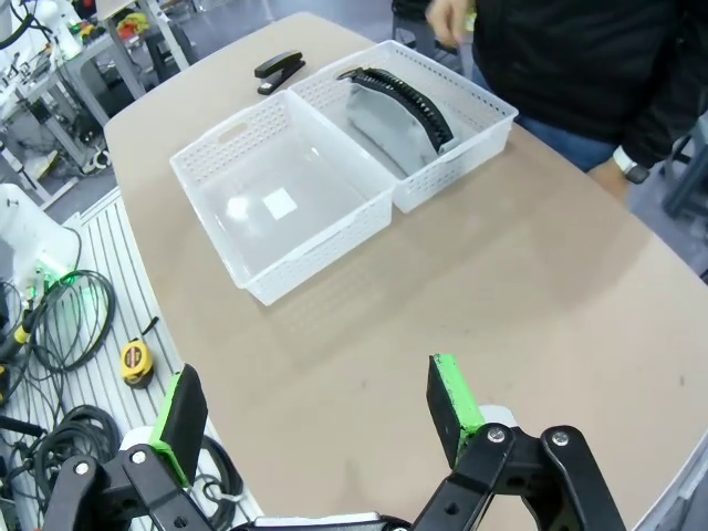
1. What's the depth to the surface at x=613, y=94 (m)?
about 0.424 metres
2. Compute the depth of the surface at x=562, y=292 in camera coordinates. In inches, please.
about 16.6 inches
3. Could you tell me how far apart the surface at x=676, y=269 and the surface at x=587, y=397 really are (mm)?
about 201 millimetres
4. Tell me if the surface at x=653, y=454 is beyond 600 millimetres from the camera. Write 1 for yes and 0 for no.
0
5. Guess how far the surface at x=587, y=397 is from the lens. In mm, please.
about 351 millimetres
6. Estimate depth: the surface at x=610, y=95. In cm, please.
about 42.9 centimetres
